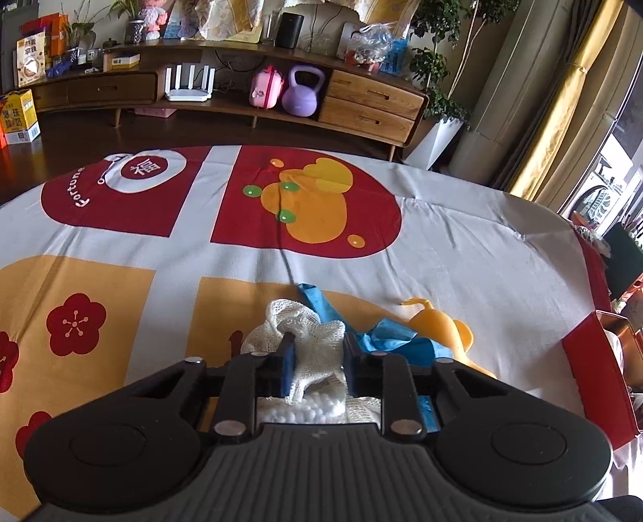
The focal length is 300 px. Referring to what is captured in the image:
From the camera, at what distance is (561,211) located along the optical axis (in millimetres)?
1346

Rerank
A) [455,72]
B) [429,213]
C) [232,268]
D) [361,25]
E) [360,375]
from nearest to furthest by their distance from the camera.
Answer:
[360,375] < [232,268] < [429,213] < [361,25] < [455,72]

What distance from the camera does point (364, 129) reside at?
1396 mm

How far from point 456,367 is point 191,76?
65.38 inches

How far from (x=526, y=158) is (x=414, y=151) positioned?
64.1 centimetres

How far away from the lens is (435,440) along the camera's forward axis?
0.053 meters

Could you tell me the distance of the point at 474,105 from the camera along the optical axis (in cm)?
141.5

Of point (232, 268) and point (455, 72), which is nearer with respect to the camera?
point (232, 268)

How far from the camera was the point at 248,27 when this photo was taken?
1.110 m

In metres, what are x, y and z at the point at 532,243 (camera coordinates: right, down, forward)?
(0.373, -0.040, 0.427)

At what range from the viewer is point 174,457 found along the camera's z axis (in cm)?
4.5

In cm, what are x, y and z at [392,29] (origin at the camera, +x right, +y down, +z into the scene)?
(36.5, -118.1, 111.5)

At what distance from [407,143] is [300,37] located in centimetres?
83.6

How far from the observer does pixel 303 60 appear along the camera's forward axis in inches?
45.67

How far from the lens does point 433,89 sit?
4.232ft

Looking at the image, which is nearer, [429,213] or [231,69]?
[429,213]

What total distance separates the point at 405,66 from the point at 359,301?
5.513ft

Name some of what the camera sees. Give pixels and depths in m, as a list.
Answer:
- low wooden sideboard [361,104]: 1.293 m
- kettlebell [302,93]: 1.248 m
